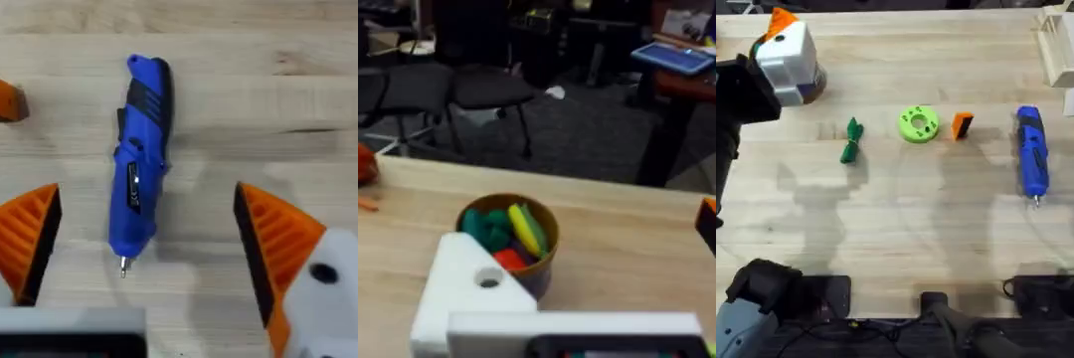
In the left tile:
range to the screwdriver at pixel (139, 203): 35.1 cm
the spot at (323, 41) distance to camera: 39.8 cm
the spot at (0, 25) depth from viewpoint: 37.8 cm
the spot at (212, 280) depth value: 40.3 cm
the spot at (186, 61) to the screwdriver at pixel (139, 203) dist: 16.2 cm
